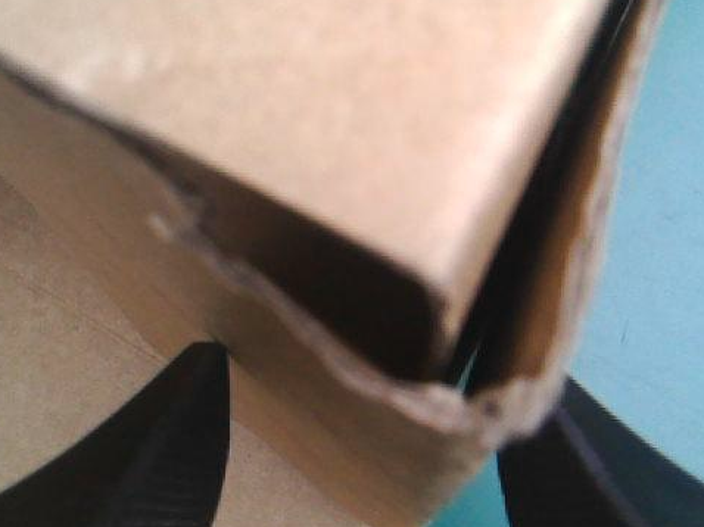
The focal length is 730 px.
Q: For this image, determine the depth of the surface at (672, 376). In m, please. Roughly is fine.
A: 0.23
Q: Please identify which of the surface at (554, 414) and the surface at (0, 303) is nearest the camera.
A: surface at (554, 414)
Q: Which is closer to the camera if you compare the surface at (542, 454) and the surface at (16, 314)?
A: surface at (542, 454)
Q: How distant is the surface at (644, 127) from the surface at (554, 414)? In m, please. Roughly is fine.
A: 0.18
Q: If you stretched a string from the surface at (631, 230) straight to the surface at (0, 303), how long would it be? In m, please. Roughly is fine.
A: 0.22
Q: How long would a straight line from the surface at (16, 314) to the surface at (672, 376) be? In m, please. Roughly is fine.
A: 0.22
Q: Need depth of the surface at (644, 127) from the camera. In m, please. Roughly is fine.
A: 0.25
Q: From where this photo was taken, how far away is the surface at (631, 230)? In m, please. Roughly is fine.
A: 0.24
